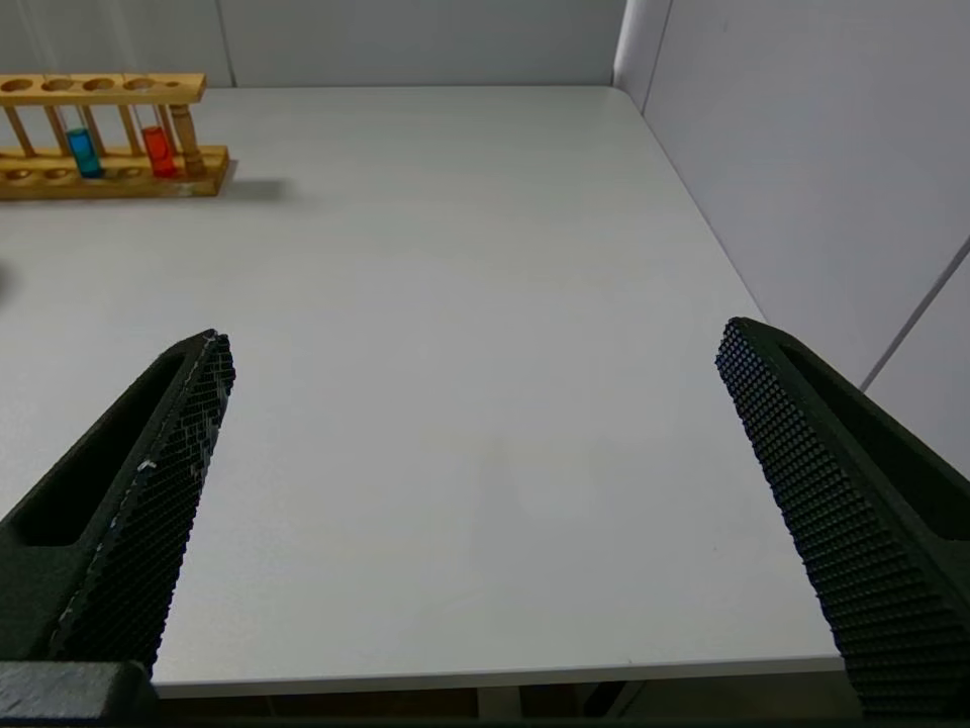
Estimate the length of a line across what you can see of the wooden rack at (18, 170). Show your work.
True size ~ 9.5 cm
Edge pixels: (1, 75), (1, 200)
Apparent size = 200 - 75 = 125 px
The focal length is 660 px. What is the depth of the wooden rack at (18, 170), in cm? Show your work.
Depth = focal length * true size / apparent size = 660 * 9.5 / 125 = 50.2 cm
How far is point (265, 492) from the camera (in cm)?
33.0
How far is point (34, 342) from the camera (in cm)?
41.4
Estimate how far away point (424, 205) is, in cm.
53.3
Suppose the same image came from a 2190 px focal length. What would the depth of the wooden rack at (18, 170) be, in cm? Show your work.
Depth = focal length * true size / apparent size = 2190 * 9.5 / 125 = 166.4 cm
